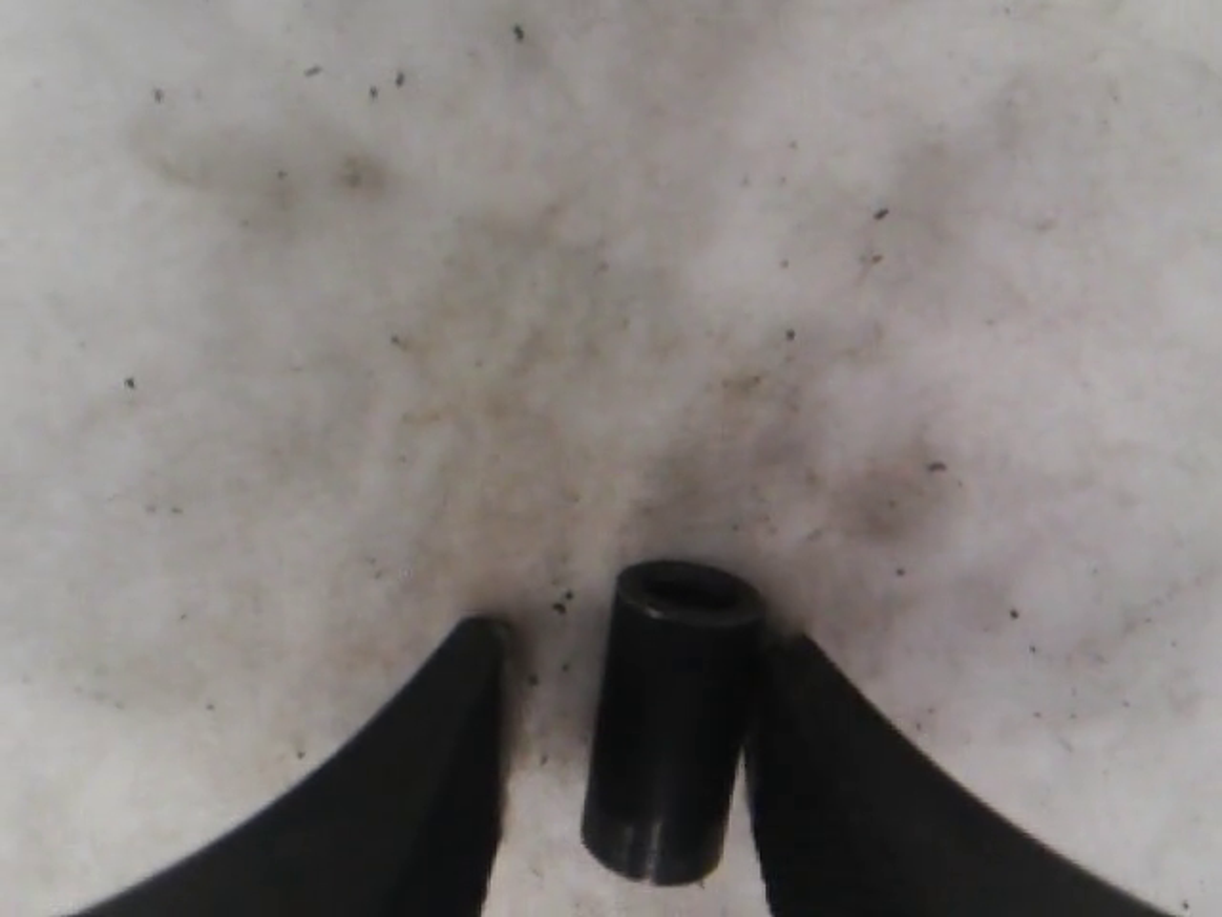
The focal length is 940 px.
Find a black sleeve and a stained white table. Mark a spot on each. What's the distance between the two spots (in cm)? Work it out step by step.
Black sleeve: pixel (673, 746), depth ≈ 10.7 cm
Stained white table: pixel (573, 287), depth ≈ 10.9 cm
Offset across the image ≈ 5.3 cm
Depth offset = 10.9 - 10.7 = 0.2 cm
Total distance = sqrt(offset across the image^2 + depth offset^2) = sqrt(5.3^2 + 0.2^2) = 5.3 cm
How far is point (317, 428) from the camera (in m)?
0.11
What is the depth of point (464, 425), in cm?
11.2
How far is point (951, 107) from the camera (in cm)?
10.5
